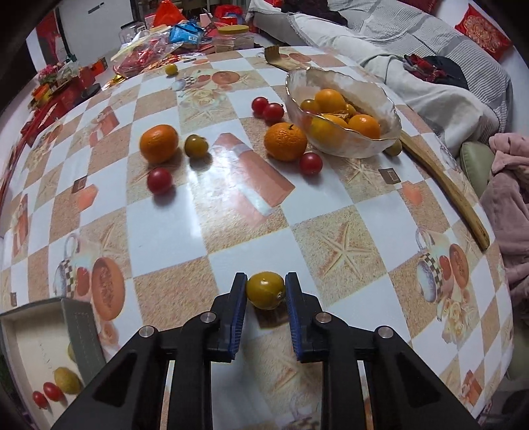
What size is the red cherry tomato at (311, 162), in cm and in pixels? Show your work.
Physical span ≈ 2.0 cm
Edges: (311, 152), (311, 175)
Span in pixels = 175 - 152 = 23 px
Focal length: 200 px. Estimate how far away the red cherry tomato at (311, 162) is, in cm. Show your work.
Distance from the camera = focal length * physical span / span in pixels = 200 * 2.0 / 23 = 17.4 cm
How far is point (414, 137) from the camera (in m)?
0.214
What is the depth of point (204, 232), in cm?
14.8
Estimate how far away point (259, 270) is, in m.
0.140
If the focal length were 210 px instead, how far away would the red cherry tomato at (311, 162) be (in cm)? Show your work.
Distance from the camera = focal length * physical span / span in pixels = 210 * 2.0 / 23 = 18.3 cm
